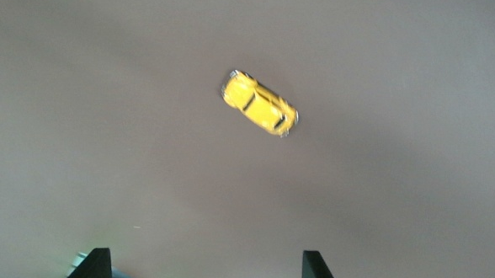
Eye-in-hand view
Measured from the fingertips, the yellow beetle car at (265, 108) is 29 cm away.
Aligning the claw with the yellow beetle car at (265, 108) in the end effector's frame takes 6 cm right and 7 cm up.
